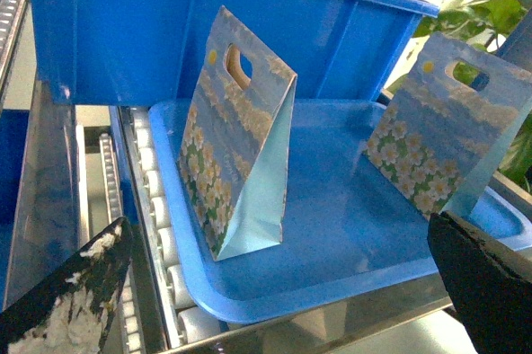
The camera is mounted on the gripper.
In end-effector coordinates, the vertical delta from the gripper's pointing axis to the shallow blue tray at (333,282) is 13 centimeters down.
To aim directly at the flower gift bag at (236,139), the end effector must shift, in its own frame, down.
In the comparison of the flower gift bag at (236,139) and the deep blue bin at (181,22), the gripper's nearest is the flower gift bag.
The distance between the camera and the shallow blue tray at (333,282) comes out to 24 centimeters.
